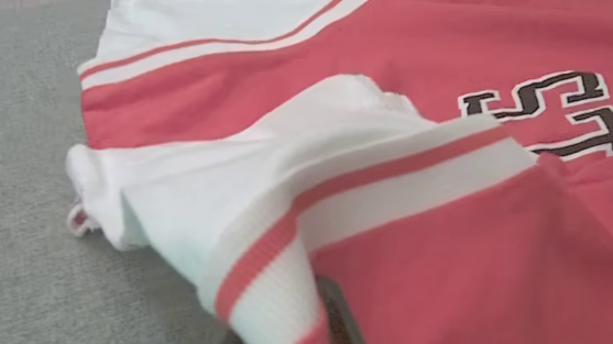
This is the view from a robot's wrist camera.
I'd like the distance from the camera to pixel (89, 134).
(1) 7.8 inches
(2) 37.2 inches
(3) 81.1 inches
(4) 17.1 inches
(1) 7.8 inches
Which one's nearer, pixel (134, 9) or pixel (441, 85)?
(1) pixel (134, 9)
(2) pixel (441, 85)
(2) pixel (441, 85)
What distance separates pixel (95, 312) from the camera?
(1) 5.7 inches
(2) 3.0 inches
(1) 5.7 inches
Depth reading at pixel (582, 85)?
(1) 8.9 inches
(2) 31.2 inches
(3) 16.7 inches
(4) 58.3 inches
(1) 8.9 inches
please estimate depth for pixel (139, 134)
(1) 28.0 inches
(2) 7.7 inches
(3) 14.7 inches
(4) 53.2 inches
(2) 7.7 inches
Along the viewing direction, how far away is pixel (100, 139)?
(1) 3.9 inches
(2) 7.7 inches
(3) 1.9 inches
(2) 7.7 inches
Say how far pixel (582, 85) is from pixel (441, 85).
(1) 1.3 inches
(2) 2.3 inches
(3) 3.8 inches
(2) 2.3 inches
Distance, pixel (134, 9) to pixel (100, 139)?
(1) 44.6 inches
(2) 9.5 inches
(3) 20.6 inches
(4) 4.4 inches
(4) 4.4 inches
